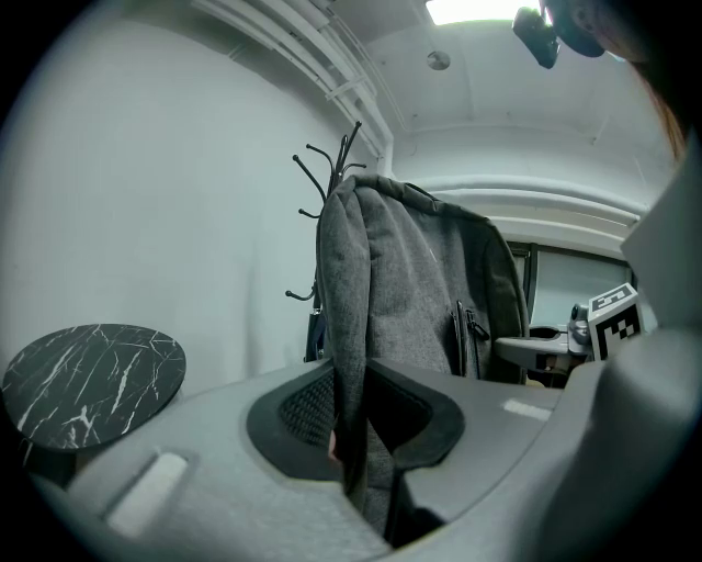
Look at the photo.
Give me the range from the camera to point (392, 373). about 78 millimetres
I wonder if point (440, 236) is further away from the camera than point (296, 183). no
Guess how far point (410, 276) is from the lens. about 140 millimetres
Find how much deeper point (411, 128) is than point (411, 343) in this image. about 1456 millimetres
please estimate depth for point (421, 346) about 126 millimetres
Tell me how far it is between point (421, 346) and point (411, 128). about 2522 millimetres
